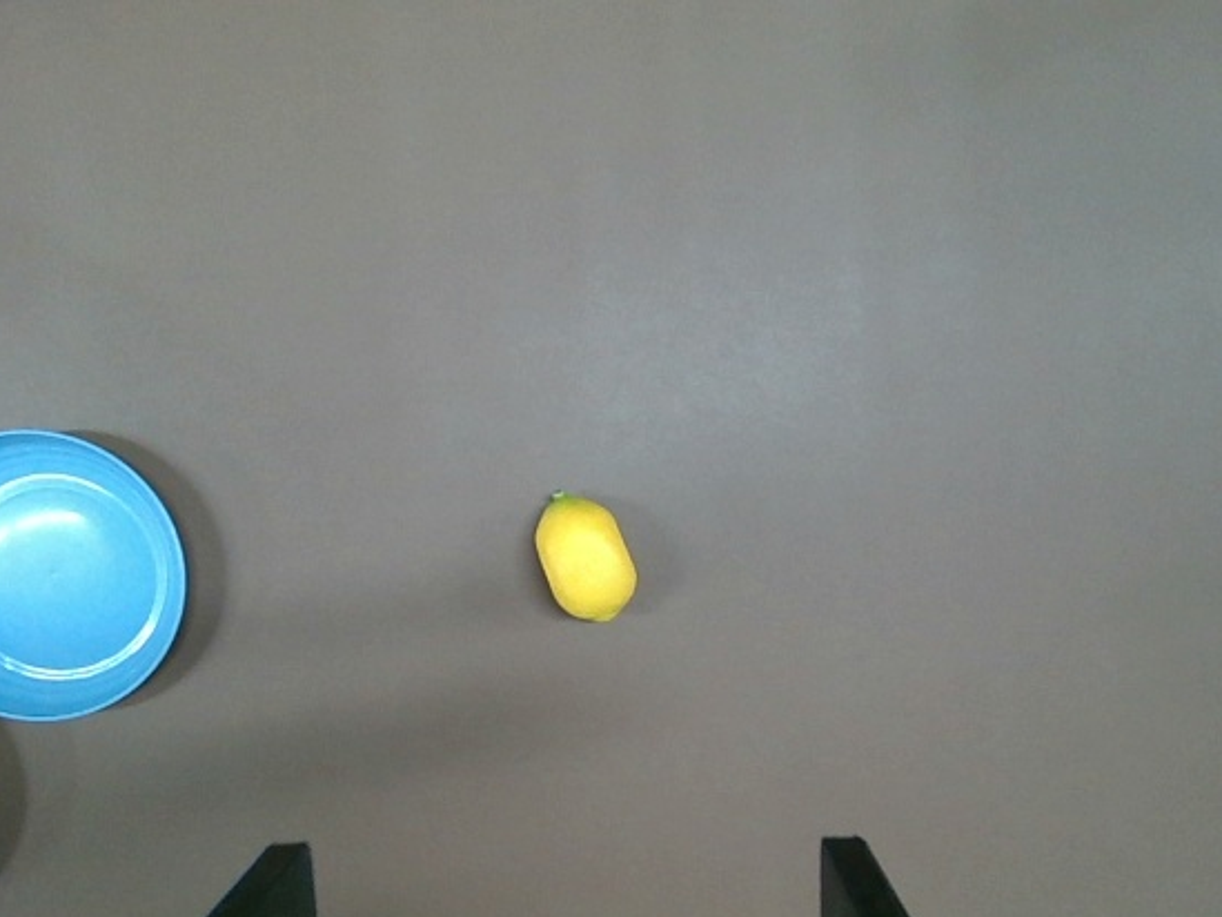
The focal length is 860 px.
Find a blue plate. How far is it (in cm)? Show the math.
Pixel: (45, 550)
Edge pixels: (47, 432), (47, 720)
Span in pixels = 720 - 432 = 288 px
Real span ≈ 19.7 cm
Distance = focal length × real span / span in pixels = 860 × 19.7 / 288 = 58.8 cm
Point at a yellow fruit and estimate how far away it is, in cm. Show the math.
Pixel: (584, 555)
Edge pixels: (558, 492), (609, 620)
Span in pixels = √((609 - 558)² + (620 - 492)²) = 138 px
Real span ≈ 9.4 cm
Distance = focal length × real span / span in pixels = 860 × 9.4 / 138 = 58.6 cm
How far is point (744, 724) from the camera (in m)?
0.64
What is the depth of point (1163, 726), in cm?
65.4
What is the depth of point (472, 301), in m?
0.60
